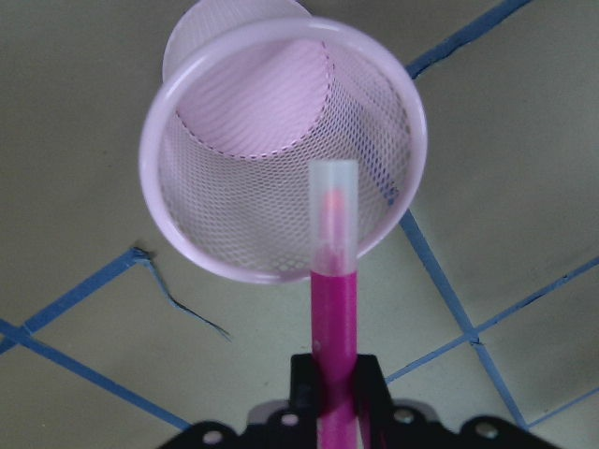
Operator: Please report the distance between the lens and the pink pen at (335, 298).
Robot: 5.6 inches.
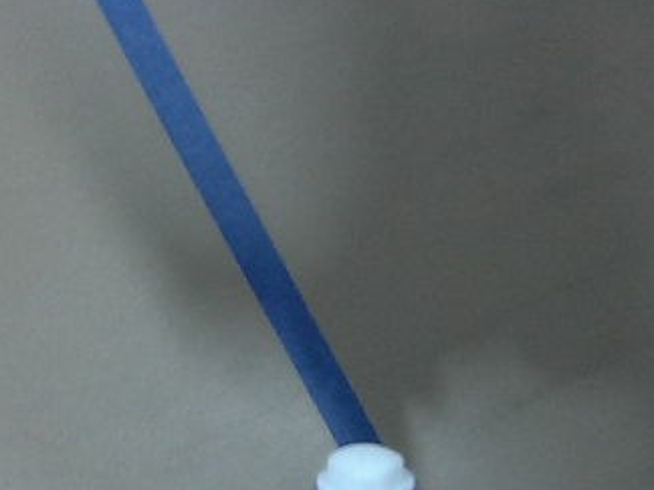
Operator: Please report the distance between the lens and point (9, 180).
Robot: 9.1 inches.
